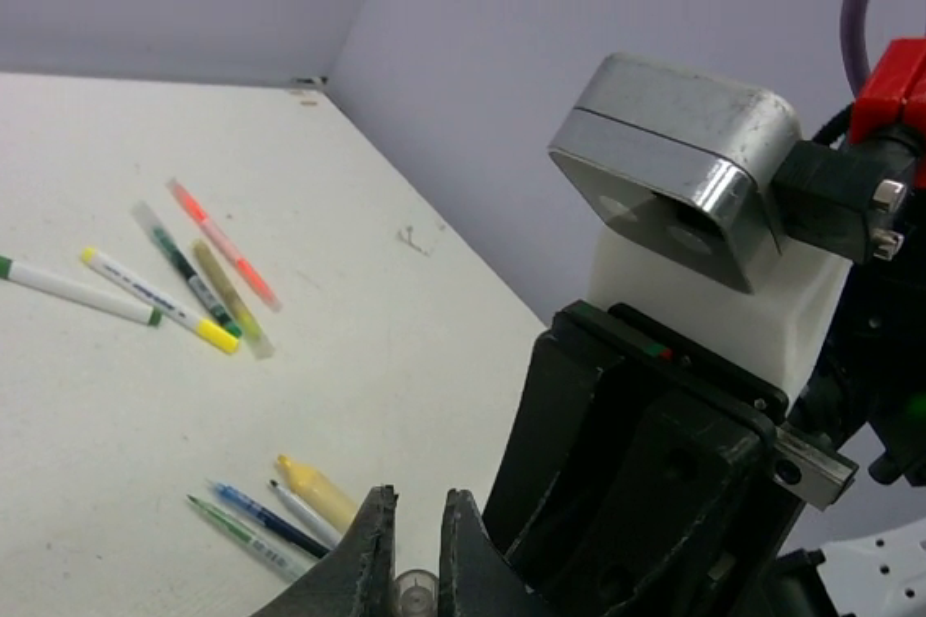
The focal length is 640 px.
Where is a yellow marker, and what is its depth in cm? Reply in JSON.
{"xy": [95, 260], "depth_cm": 44.5}
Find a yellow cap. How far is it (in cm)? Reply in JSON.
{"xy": [208, 330], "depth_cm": 46.2}
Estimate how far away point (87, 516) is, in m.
0.346
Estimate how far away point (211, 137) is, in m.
0.623
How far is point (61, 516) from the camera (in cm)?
33.9
